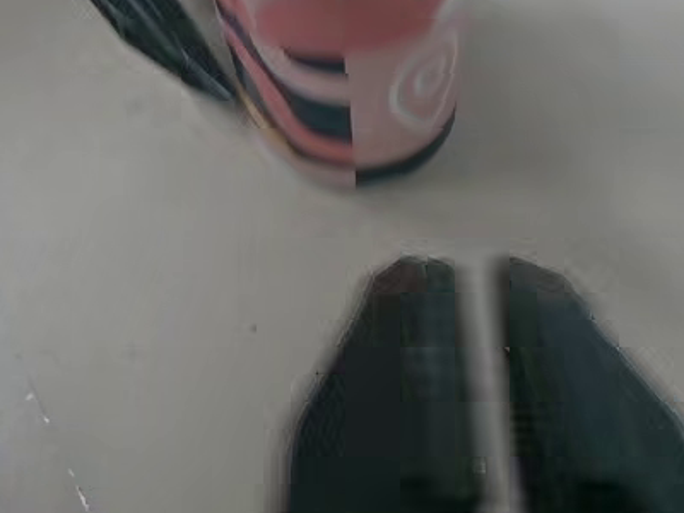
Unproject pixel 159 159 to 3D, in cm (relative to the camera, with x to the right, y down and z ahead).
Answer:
(-5.6, -3.0, 21.1)

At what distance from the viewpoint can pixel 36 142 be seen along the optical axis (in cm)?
22.0

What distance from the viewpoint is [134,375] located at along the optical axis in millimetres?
184

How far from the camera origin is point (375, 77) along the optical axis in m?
0.148

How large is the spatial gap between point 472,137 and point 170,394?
0.361 feet

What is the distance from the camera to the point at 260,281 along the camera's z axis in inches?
7.42

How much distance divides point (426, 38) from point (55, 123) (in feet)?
0.449

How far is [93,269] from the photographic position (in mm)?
198

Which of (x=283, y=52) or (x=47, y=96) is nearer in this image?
(x=283, y=52)

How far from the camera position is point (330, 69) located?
14.4 centimetres

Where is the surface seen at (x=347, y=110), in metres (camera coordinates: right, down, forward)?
(0.001, -0.035, 0.157)

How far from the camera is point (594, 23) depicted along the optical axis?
0.208m

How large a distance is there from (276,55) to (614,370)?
4.08 inches

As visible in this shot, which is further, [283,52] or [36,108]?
[36,108]

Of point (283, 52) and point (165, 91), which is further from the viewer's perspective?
point (165, 91)

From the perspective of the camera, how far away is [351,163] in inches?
7.02

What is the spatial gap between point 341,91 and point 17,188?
0.389 ft

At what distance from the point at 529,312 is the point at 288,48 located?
90 millimetres

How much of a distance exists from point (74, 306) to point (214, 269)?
0.040 meters

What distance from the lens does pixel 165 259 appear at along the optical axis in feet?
0.643

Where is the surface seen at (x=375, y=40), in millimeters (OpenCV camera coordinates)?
(7, -45, 136)
